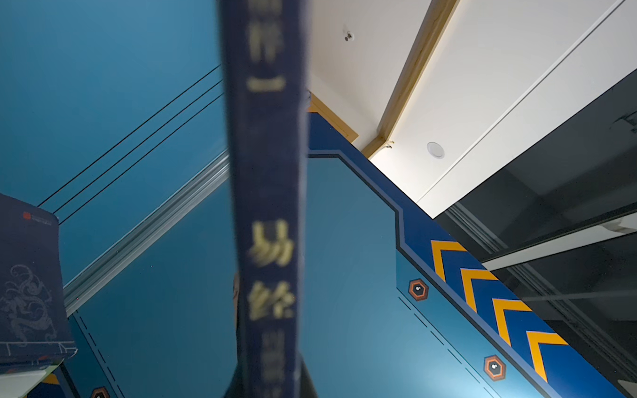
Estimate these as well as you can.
In camera coordinates, the spot at (596, 135) has a depth of two hundred fifty-three centimetres.
In camera coordinates, the spot at (336, 353) has a depth of seventy centimetres.
In camera coordinates, the spot at (56, 281) has a depth of twenty-six centimetres.
In camera coordinates, the spot at (3, 168) has a depth of thirty-eight centimetres.
In camera coordinates, the spot at (139, 301) has a depth of seventy centimetres.
In camera coordinates, the spot at (223, 350) has a depth of sixty-nine centimetres.
The actual distance between the spot at (139, 301) and the spot at (596, 135) is close to three hundred five centimetres.
